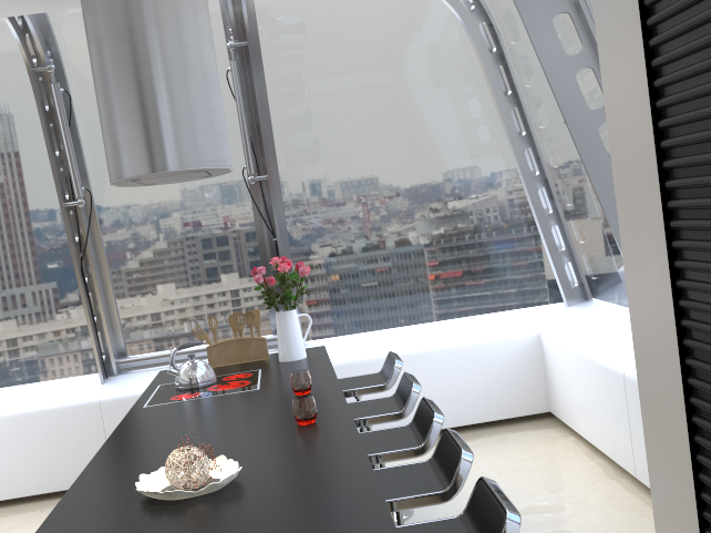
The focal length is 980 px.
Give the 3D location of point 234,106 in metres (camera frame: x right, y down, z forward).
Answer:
(-0.81, -1.07, 6.64)

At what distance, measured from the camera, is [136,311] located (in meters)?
7.02

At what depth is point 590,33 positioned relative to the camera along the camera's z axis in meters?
4.93

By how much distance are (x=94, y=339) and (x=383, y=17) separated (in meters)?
2.92

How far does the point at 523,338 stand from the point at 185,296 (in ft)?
7.91

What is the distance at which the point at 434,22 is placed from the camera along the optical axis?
6587mm

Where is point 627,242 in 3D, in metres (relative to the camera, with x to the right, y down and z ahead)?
(0.49, -0.04, 1.75)

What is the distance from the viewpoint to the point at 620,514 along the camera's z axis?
475 centimetres

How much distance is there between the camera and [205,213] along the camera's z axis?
22.5 feet

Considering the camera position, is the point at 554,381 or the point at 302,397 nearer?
the point at 302,397

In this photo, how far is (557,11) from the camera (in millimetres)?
4945

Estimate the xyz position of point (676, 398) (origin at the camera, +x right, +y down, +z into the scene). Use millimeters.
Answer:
(531, 218, 1611)

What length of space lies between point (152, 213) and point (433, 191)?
1.97 m

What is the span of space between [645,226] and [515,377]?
5313mm

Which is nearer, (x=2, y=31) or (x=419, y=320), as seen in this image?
(x=2, y=31)

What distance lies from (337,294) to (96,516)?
14.1 feet

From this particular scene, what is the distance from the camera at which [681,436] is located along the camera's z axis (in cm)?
161

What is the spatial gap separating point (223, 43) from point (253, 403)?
2.95 meters

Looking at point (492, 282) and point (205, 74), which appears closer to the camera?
point (205, 74)

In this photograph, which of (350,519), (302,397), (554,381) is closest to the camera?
(350,519)

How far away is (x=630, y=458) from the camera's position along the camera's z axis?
515cm

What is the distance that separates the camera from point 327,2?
6.38m

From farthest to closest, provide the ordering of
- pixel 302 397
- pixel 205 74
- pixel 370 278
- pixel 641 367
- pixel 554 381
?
1. pixel 370 278
2. pixel 554 381
3. pixel 205 74
4. pixel 302 397
5. pixel 641 367
